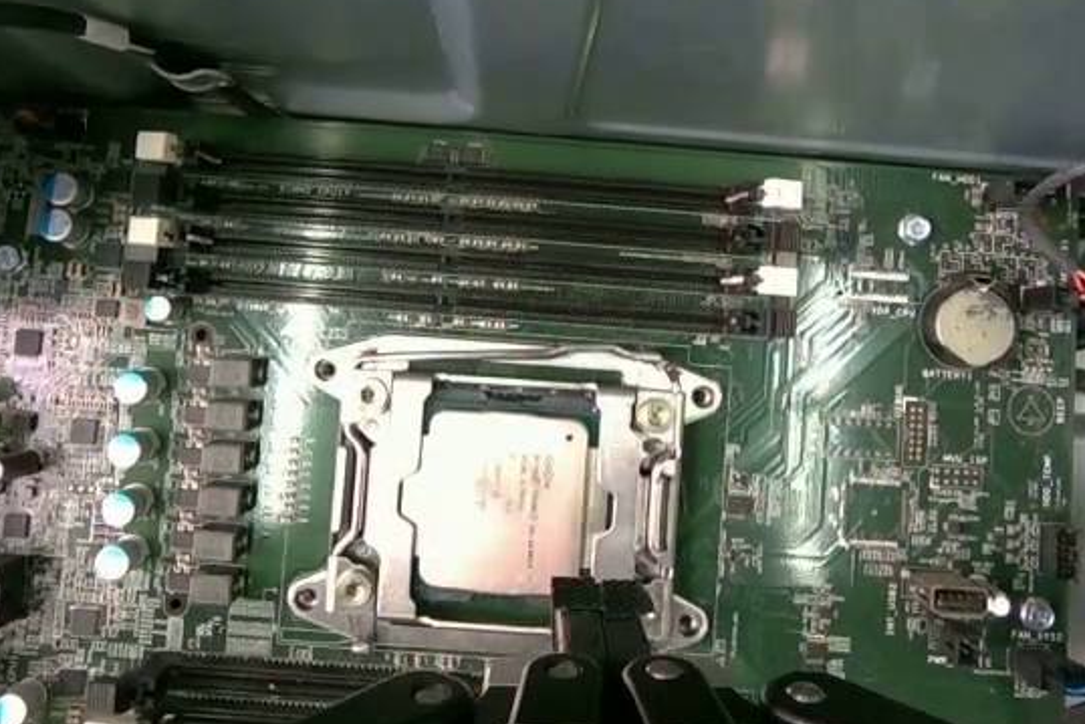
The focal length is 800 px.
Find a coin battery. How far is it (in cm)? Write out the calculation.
Position in the image: (967, 321)
Edges: (918, 323), (1017, 323)
Span in the image = 1017 − 918 = 99 px
True span ≈ 2.4 cm
Distance from the camera = focal length × true span ÷ span in the image = 800 × 2.4 ÷ 99 = 19.4 cm
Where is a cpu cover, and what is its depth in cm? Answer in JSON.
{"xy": [658, 491], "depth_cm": 19.2}
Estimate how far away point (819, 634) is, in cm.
19.7
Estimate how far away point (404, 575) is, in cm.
18.9
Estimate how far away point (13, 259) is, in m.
0.197
